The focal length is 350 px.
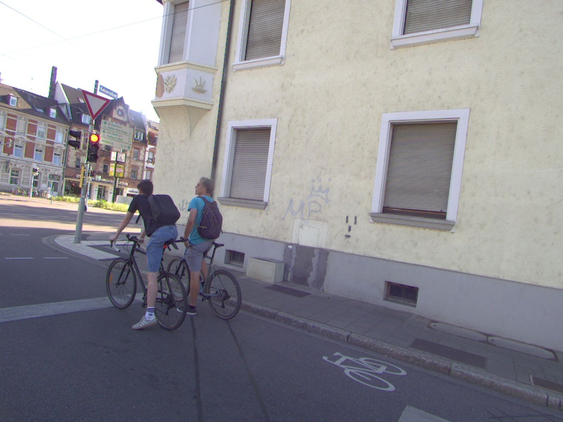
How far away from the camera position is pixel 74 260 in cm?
797

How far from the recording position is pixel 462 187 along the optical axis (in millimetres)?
6003

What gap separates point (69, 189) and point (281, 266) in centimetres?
6138

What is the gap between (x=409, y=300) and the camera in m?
8.75

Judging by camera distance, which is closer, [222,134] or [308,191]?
[308,191]

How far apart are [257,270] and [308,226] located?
146 centimetres

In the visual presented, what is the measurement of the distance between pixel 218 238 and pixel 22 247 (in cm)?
670

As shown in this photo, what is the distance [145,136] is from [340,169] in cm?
6757

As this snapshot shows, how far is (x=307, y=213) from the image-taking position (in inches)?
298

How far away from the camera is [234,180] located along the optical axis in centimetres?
895

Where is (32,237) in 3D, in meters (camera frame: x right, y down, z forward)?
(-7.48, 0.77, 10.58)

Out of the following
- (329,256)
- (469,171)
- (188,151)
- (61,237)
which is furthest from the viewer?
(61,237)

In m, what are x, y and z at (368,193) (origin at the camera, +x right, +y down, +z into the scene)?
(1.74, -0.33, 6.89)

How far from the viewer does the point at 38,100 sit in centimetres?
5517

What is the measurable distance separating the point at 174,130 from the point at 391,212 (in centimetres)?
651

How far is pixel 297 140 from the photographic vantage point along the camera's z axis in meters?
7.85

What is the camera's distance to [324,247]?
7.31 meters

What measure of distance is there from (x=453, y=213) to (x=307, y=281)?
310 centimetres

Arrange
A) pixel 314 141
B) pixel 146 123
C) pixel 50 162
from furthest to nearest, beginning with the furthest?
pixel 146 123, pixel 50 162, pixel 314 141

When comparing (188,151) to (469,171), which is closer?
(469,171)

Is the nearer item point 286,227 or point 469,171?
point 469,171

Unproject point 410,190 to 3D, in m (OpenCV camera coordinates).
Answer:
(2.48, -0.37, 6.60)

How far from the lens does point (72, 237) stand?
11.3 metres
